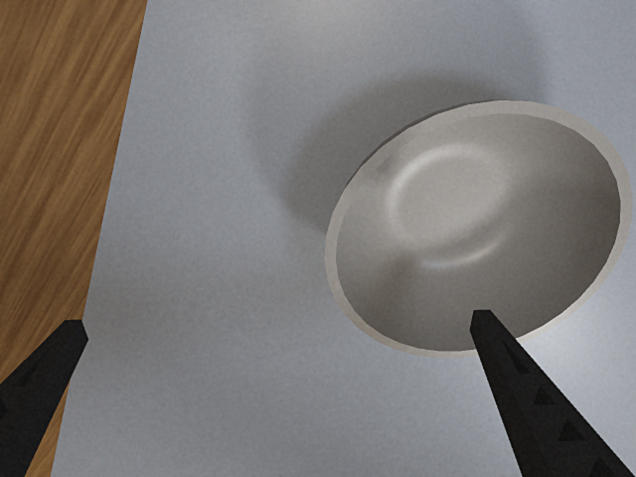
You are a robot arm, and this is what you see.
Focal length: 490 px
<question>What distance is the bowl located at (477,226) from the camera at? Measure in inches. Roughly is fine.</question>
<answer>Roughly 6 inches.</answer>
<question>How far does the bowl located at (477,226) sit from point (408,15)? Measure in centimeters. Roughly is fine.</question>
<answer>~7 centimeters</answer>
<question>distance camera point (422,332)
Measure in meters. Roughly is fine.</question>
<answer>Maybe 0.16 meters.</answer>
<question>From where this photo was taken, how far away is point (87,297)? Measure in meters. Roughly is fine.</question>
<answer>I'd estimate 0.17 meters.</answer>
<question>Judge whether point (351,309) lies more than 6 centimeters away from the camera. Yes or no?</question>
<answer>yes</answer>
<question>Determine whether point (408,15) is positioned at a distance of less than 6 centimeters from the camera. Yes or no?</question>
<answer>no</answer>
